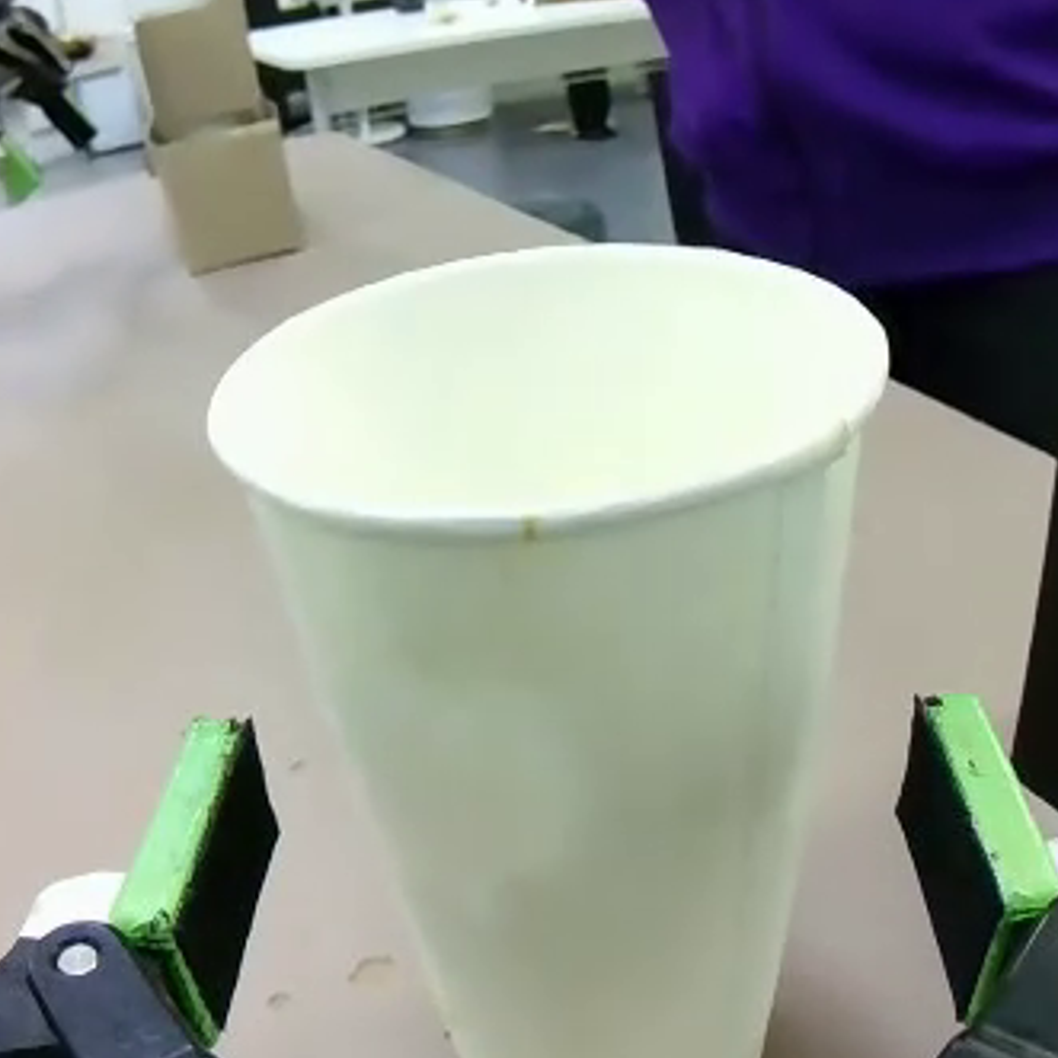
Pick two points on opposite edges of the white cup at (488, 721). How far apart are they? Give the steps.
Physical size ≈ 12.6 cm
Edges: (439, 1000), (574, 248)
Size in pixels = √((574 − 439)² + (1000 − 248)²) = 764 px
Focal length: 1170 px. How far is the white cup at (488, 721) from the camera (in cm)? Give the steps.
Depth = focal length × physical size ÷ size in pixels = 1170 × 12.6 ÷ 764 = 19.3 cm
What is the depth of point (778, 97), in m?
0.603
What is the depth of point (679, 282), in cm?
18.4
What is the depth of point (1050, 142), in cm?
53.7
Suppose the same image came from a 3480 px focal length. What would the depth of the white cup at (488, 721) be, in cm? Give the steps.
Depth = focal length × physical size ÷ size in pixels = 3480 × 12.6 ÷ 764 = 57.4 cm
